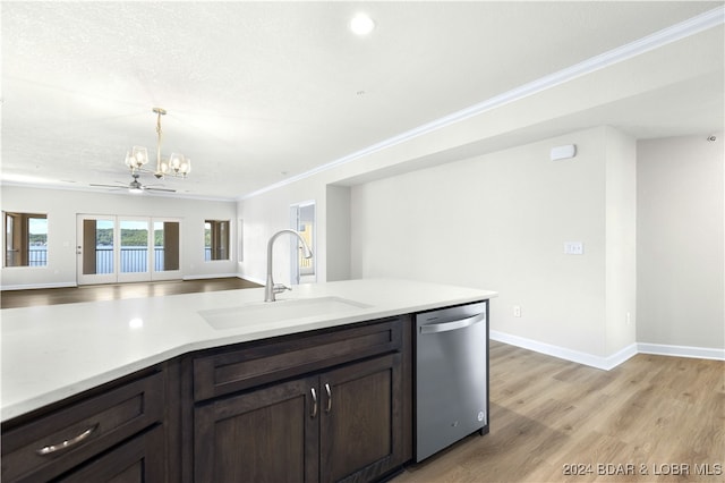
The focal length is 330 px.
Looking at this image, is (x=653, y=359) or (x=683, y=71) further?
(x=653, y=359)

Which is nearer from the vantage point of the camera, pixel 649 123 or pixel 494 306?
pixel 649 123

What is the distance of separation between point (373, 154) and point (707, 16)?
354cm

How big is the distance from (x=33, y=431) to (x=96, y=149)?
5584 mm

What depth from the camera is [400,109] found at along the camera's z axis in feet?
11.6

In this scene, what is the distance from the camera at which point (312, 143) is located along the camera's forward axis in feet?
15.7

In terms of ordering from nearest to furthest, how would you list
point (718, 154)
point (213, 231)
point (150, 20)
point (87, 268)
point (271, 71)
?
point (150, 20)
point (271, 71)
point (718, 154)
point (87, 268)
point (213, 231)

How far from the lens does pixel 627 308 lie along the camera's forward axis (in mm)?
3486

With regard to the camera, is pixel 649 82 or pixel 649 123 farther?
pixel 649 123

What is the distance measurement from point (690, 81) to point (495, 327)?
9.45ft

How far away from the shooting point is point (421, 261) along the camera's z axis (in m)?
5.01

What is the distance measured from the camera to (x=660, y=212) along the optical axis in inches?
142

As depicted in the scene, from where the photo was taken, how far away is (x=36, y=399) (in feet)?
2.45

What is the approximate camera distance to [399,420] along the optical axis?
169cm

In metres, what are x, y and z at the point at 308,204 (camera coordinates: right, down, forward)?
(-1.11, -0.76, 6.89)

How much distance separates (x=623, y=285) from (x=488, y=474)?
8.94 feet

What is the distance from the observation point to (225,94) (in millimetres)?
3146

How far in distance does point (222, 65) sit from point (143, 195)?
8701mm

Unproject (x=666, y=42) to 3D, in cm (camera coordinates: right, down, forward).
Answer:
(207, -135, 227)

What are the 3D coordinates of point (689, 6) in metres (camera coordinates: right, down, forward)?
(1.96, -1.41, 1.99)

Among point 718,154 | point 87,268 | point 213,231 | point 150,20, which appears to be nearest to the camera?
point 150,20

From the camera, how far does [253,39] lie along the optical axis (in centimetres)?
230

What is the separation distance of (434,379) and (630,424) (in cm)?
154
